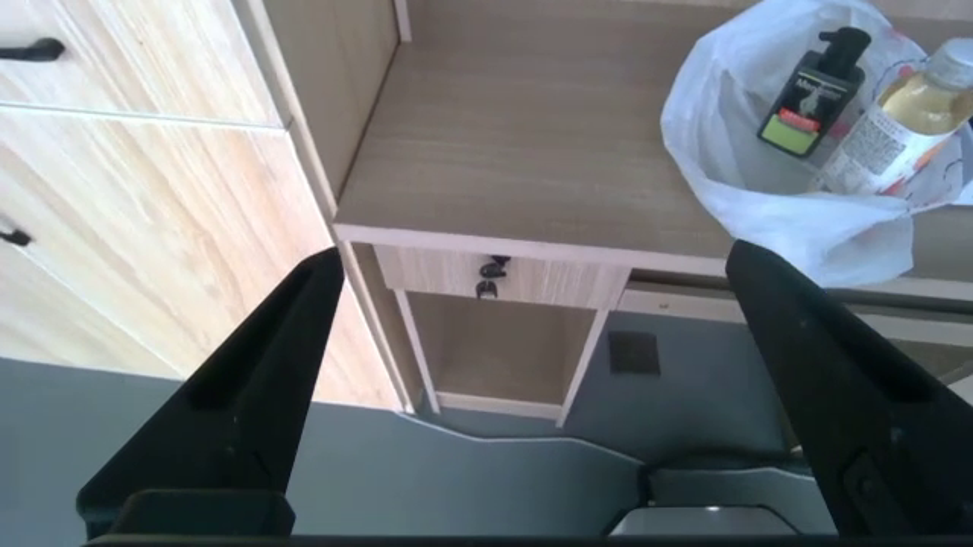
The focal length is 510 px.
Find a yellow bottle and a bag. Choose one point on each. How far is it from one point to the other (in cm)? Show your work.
Yellow bottle: pixel (903, 129), depth ≈ 41.5 cm
Bag: pixel (839, 236), depth ≈ 44.4 cm
Offset in the image plane ≈ 9.2 cm
Depth offset = 44.4 - 41.5 = 2.9 cm
Distance = √(offset in the image plane² + depth offset²) = √(9.2² + 2.9²) = 9.6 cm
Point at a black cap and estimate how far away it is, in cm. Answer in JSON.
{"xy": [849, 40], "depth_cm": 46.3}
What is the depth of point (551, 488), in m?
1.01
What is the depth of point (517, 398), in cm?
100.0
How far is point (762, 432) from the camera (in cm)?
107.0
